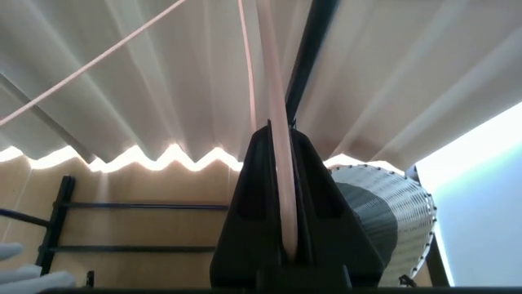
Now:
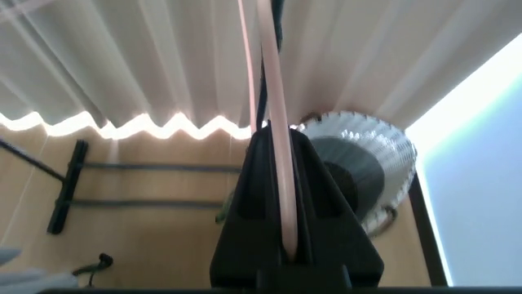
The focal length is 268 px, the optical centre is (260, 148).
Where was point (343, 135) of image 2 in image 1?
[353, 181]
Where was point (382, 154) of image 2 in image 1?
[395, 202]
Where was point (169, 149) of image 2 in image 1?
[163, 183]
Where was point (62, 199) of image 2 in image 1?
[46, 245]
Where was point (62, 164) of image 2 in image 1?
[47, 203]
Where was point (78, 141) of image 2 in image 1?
[65, 178]
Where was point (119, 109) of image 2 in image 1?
[107, 141]
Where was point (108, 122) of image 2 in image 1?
[96, 158]
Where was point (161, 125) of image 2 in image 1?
[154, 159]
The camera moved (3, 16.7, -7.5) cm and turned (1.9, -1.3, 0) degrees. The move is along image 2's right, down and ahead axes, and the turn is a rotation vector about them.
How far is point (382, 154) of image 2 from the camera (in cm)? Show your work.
Match in image 1: (395, 202)
Lens distortion: small
Corrected for the turn = (395, 202) rotated by (-1.9, 1.3, 0) degrees = (404, 212)
Disparity in y = 212 - 154 = 58 px
Pixels from centre = 212 - 148 = 64 px
Depth = (focal length × move down - pixels from centre × move ahead) / disparity = (268 × 16.7 - 64 × (-7.5)) / 58 = (4475.6 - (-480)) / 58 = 4955.6 / 58 = 85.4 cm
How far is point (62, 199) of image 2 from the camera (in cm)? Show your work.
Match in image 1: (46, 245)
Lens distortion: small
Corrected for the turn = (46, 245) rotated by (-1.9, 1.3, 0) degrees = (53, 253)
Disparity in y = 253 - 199 = 54 px
Pixels from centre = 253 - 148 = 105 px
Depth = (focal length × move down - pixels from centre × move ahead) / disparity = (268 × 16.7 - 105 × (-7.5)) / 54 = (4475.6 - (-787.5)) / 54 = 5263.1 / 54 = 97.5 cm
